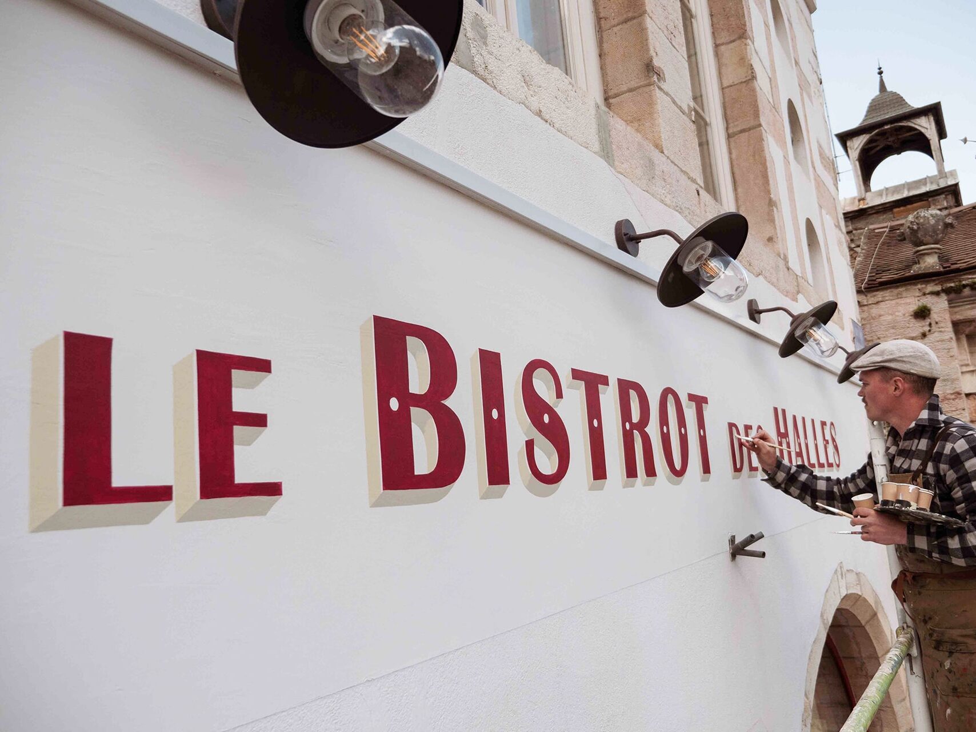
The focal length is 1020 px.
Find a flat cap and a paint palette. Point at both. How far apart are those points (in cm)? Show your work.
Flat cap: pixel (901, 359), depth ≈ 322.8 cm
Paint palette: pixel (919, 516), depth ≈ 294.4 cm
Offset across the image ≈ 45.9 cm
Depth offset = 322.8 − 294.4 = 28.4 cm
Distance = √(offset across the image² + depth offset²) = √(45.9² + 28.4²) = 54.0 cm
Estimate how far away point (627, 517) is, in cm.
268.5
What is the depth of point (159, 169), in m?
1.802
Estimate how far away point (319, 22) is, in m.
1.778
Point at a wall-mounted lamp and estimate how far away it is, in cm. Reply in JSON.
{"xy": [697, 259], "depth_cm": 296.9}
